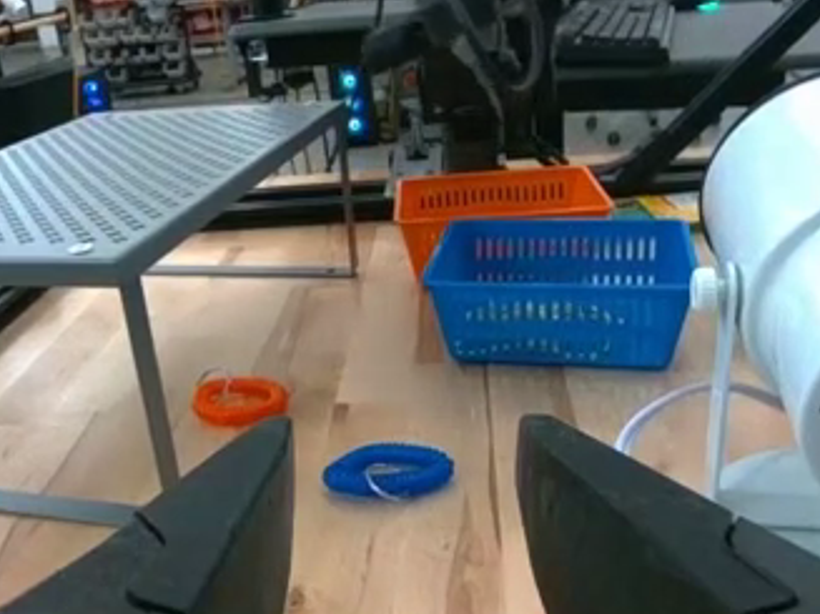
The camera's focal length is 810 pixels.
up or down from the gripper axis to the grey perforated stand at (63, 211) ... Down.
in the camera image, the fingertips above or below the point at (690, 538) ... Above.
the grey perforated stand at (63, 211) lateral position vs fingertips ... 14 centimeters left.
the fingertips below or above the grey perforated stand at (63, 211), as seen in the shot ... Below.
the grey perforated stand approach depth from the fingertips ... 29 centimeters.
